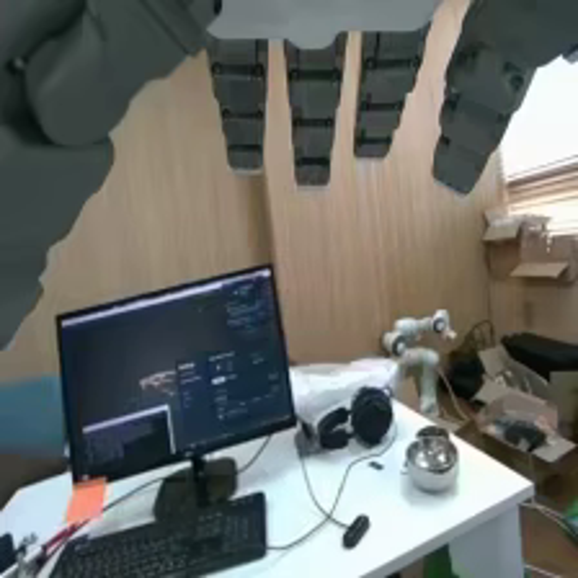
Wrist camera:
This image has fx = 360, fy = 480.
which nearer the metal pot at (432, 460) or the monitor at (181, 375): metal pot
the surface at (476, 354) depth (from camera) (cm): 308.0
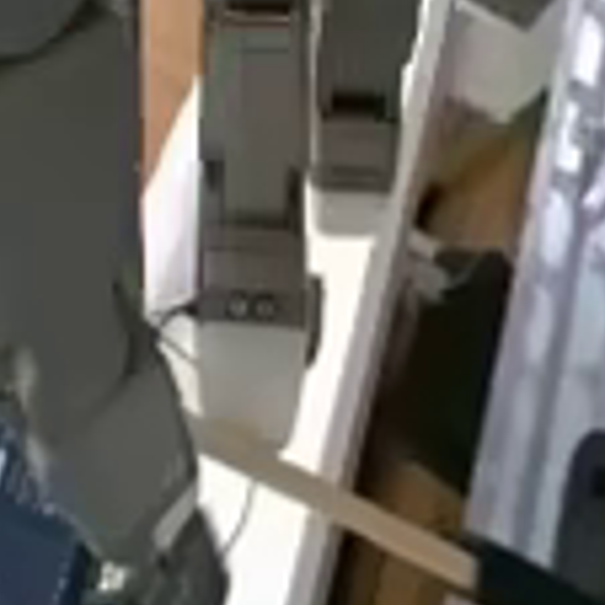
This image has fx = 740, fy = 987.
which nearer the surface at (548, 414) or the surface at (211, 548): surface at (548, 414)
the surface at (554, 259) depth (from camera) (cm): 24.9
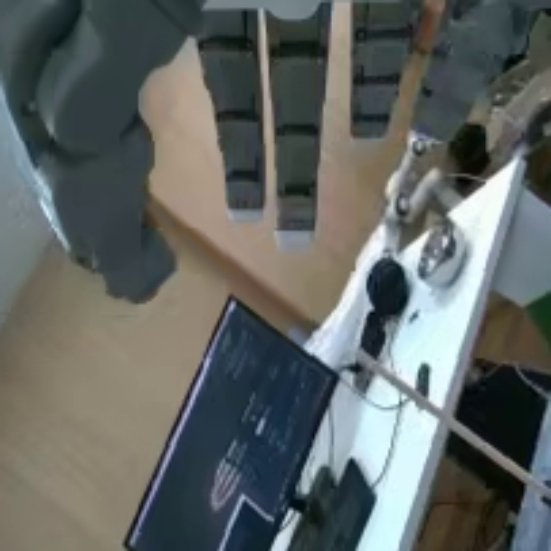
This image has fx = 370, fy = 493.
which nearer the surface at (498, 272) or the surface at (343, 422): surface at (498, 272)
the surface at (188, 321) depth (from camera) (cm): 262.5
